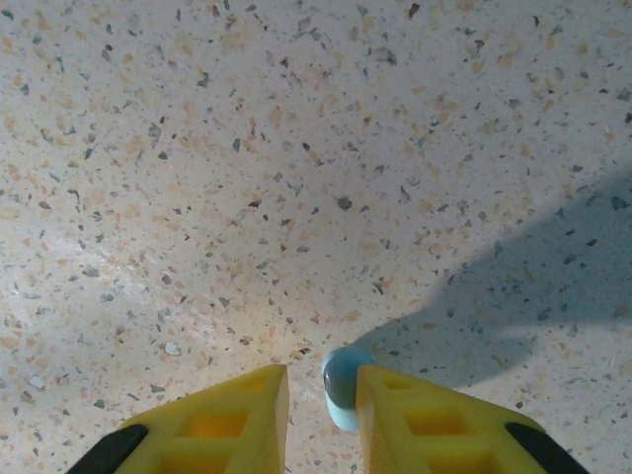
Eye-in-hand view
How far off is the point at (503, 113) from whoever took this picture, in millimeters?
95
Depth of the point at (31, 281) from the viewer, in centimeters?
10.4
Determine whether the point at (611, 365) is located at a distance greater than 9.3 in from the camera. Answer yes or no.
no
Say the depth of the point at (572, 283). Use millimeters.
103
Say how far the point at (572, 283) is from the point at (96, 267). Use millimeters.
128
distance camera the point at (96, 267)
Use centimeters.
10.3
